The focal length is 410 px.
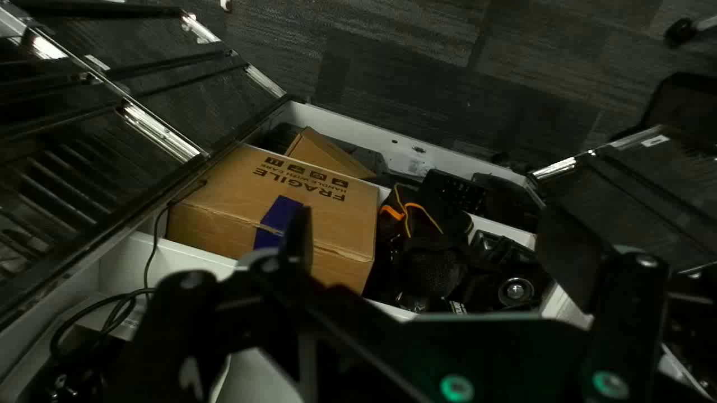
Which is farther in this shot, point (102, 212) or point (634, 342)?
point (102, 212)

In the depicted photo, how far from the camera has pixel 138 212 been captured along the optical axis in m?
0.491

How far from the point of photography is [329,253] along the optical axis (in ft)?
1.899

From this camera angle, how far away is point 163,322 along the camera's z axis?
0.089 meters

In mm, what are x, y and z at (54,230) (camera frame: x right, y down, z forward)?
(-305, 27, 410)

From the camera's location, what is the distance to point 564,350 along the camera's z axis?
0.082 m

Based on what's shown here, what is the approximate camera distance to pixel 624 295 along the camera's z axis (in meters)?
0.094

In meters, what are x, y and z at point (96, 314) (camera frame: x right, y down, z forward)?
(-0.320, 0.135, 0.498)

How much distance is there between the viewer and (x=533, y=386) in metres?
0.076

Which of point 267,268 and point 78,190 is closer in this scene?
point 267,268

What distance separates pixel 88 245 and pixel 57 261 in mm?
34

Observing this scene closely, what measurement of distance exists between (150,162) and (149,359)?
0.553 m

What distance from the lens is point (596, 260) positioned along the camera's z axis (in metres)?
0.126

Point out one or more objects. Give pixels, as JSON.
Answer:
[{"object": "cardboard box", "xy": [314, 212]}]

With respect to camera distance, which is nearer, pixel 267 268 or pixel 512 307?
pixel 267 268

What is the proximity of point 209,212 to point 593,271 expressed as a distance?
0.539 m

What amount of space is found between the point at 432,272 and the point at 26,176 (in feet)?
1.708

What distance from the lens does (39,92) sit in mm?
517
